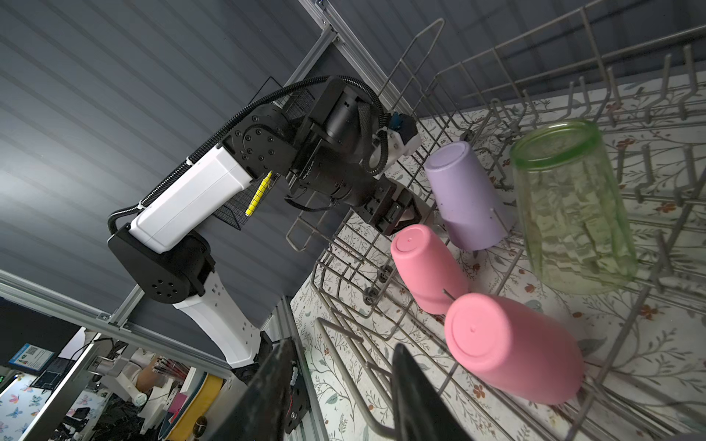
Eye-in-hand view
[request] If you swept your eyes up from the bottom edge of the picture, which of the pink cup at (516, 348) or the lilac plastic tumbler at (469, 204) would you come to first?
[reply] The pink cup
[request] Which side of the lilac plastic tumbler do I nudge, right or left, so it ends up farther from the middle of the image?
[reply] Left
